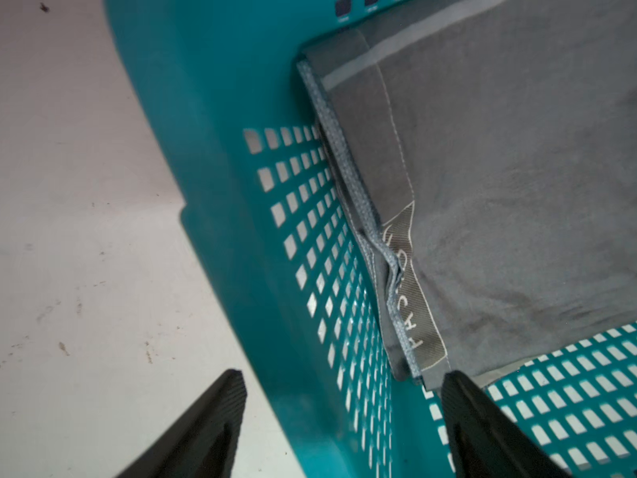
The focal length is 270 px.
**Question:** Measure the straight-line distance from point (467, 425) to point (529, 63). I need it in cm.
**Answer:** around 15.4 cm

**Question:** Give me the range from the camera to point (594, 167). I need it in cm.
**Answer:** around 13.9 cm

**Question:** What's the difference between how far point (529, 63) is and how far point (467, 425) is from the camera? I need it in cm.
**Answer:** around 4.8 cm

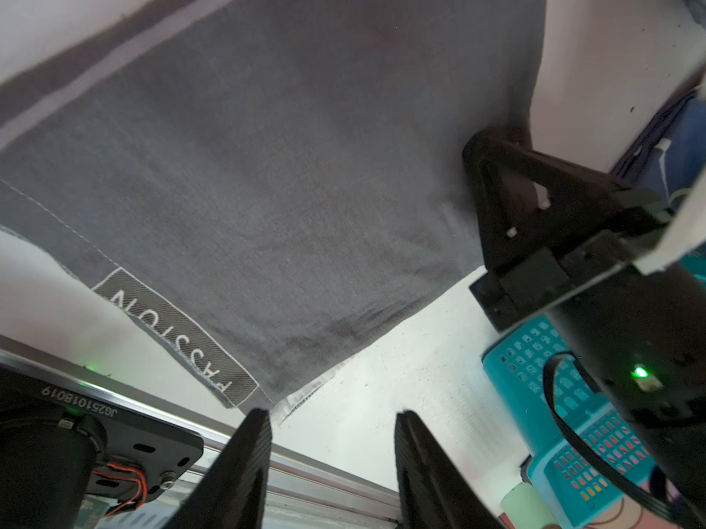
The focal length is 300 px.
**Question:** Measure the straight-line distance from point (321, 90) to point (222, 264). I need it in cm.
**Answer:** around 9.9 cm

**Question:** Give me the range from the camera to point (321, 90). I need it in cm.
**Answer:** around 13.7 cm

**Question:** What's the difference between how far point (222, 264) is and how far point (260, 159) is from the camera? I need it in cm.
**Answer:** around 2.2 cm

